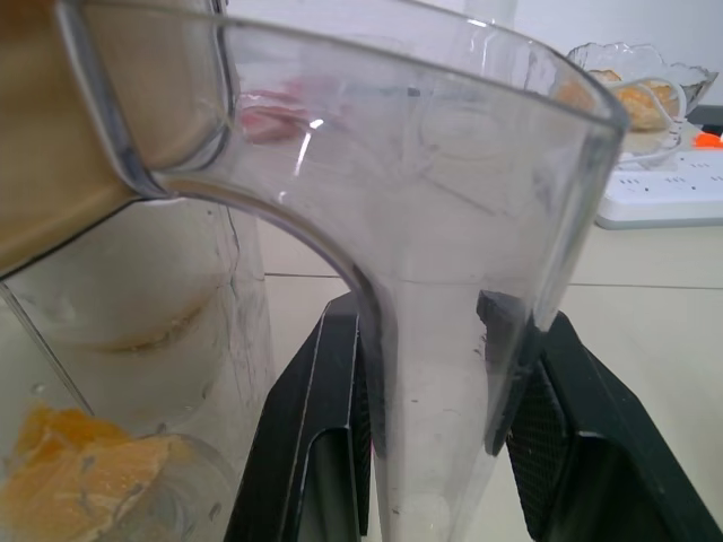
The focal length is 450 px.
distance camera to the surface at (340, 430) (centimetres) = 6
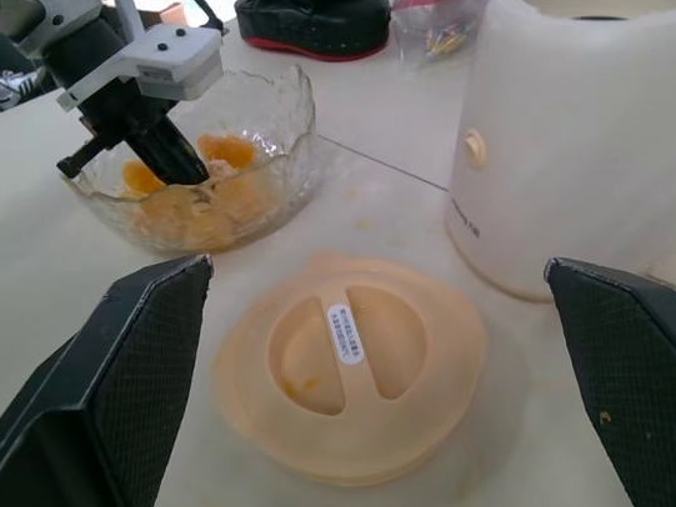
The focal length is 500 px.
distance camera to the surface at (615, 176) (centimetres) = 23
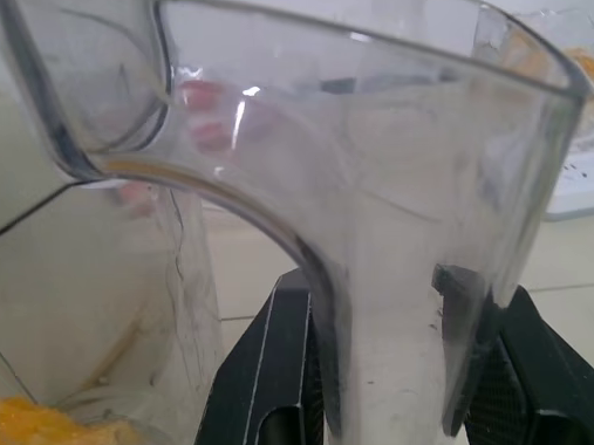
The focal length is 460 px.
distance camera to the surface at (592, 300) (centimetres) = 26
